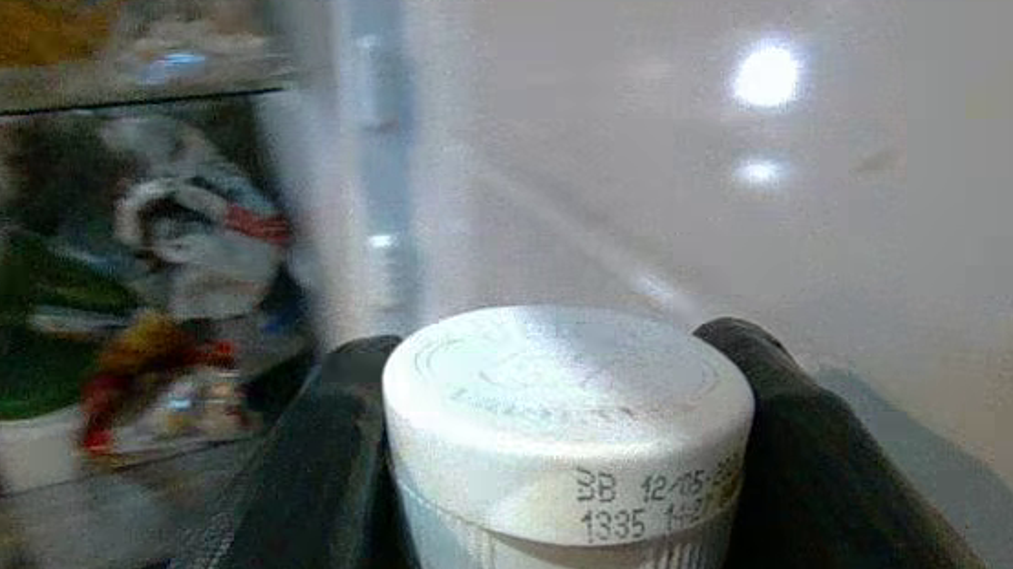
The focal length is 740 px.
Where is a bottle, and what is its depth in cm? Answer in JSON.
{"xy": [560, 487], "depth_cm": 5.9}
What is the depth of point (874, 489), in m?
0.062
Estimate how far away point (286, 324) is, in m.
0.551
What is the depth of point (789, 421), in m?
0.070
